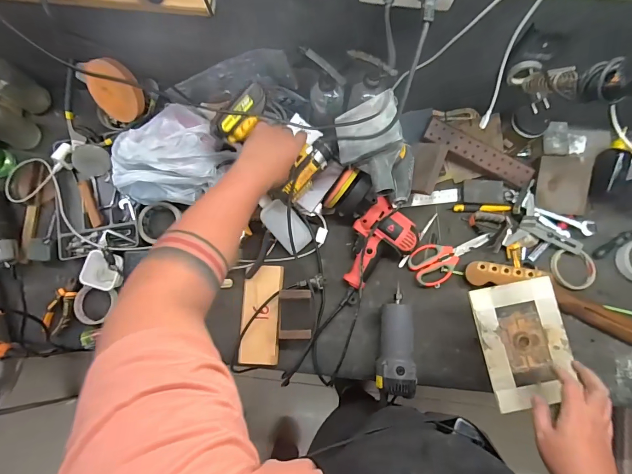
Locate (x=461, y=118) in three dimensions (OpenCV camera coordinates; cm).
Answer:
(31.0, -25.2, 72.1)

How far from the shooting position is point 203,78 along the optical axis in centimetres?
67.3

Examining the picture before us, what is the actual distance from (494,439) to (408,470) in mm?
890

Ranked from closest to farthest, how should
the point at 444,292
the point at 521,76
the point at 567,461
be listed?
the point at 567,461 < the point at 521,76 < the point at 444,292

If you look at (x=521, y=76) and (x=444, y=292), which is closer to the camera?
(x=521, y=76)

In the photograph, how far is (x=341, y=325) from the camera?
0.712 metres

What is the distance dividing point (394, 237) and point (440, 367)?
11.52 inches

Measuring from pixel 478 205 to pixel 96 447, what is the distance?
0.730m

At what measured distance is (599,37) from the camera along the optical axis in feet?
1.585

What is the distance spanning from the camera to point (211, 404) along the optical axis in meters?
0.236

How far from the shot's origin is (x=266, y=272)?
0.714 metres

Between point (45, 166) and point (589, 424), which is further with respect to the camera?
point (45, 166)

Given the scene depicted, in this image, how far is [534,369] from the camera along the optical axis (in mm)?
594

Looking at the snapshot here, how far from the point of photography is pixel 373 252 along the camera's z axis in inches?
27.07

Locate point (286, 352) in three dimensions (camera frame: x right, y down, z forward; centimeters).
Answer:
(-6.1, 24.2, 71.1)

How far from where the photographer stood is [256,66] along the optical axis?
2.121 ft

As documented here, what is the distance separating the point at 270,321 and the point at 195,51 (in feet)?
1.840

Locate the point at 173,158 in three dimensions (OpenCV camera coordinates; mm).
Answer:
(-269, -149, 643)

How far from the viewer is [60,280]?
2.435ft

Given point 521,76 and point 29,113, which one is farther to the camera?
point 29,113

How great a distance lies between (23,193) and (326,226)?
0.698m

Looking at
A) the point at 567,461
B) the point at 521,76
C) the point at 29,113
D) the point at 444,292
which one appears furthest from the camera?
the point at 29,113

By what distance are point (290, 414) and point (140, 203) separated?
1.049 metres
